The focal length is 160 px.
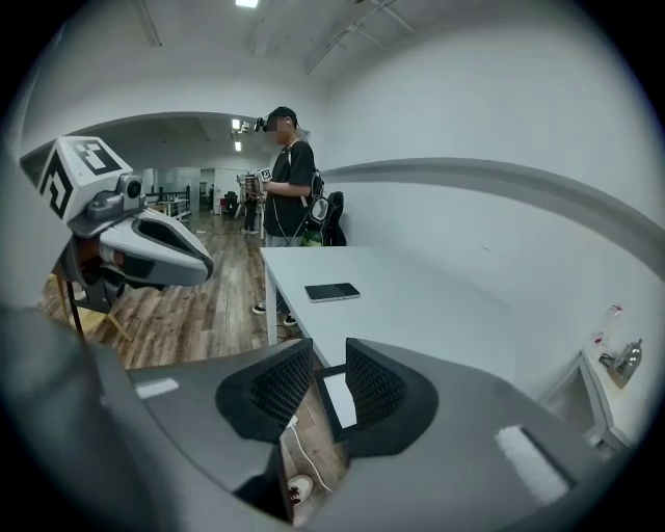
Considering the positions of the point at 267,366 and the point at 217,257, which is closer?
the point at 267,366

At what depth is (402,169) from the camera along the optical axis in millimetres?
1228

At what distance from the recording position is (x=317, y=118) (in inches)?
81.75

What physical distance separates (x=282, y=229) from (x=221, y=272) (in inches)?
57.31

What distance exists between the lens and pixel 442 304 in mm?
505

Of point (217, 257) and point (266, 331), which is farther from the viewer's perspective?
point (217, 257)

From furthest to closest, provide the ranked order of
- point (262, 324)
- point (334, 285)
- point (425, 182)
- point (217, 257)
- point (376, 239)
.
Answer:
point (217, 257) > point (376, 239) > point (262, 324) > point (425, 182) > point (334, 285)

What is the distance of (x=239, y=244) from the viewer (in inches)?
120.79

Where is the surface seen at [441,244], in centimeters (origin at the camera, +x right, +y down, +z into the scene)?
(80.7, -14.4, 101.5)

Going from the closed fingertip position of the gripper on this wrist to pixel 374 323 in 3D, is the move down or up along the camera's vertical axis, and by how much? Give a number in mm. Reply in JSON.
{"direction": "down", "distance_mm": 98}

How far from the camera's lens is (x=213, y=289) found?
1.525 metres

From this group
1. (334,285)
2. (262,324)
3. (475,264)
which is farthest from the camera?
(262,324)

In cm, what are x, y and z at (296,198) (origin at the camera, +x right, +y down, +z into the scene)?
(-24.0, -45.0, 101.9)

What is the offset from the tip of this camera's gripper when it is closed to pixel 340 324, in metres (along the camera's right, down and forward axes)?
(0.028, 0.091, 0.251)

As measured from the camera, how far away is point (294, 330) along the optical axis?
1262mm

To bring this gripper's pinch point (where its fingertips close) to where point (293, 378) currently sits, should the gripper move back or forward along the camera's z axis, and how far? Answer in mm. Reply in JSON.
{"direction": "back", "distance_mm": 21}

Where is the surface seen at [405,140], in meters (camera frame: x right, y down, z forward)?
(0.596, -0.994, 0.998)

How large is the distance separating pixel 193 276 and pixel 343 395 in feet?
0.783

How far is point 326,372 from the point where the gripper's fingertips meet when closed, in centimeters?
16.4

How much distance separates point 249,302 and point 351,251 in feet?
3.886

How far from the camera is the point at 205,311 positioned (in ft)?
3.954

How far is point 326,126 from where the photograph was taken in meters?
2.046

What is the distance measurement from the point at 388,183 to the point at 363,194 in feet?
1.205

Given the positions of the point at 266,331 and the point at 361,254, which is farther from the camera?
the point at 266,331

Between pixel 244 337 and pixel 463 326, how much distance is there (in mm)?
1347

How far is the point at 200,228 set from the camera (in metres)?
3.637

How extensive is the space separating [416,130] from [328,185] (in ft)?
5.331
